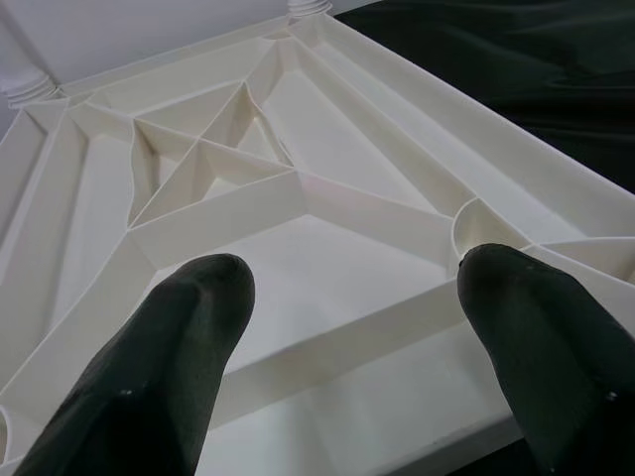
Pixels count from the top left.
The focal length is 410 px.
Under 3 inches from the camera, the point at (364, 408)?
Nope.
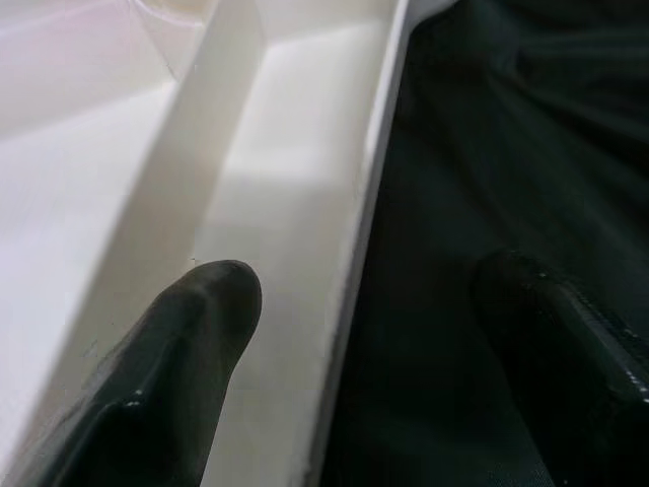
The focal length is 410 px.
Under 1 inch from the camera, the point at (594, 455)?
Nope.
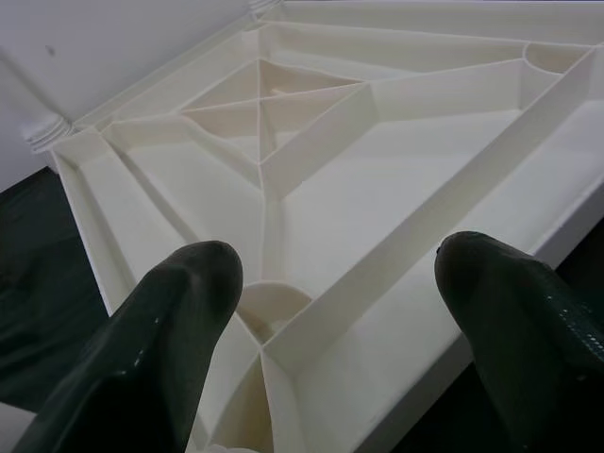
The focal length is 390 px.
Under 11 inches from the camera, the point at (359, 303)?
Yep.
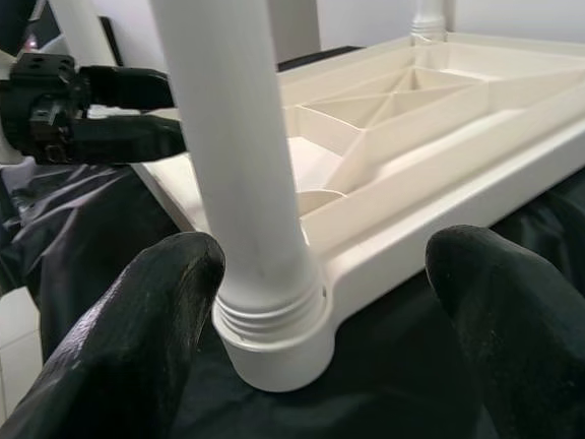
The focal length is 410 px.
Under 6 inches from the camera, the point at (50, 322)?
Nope.
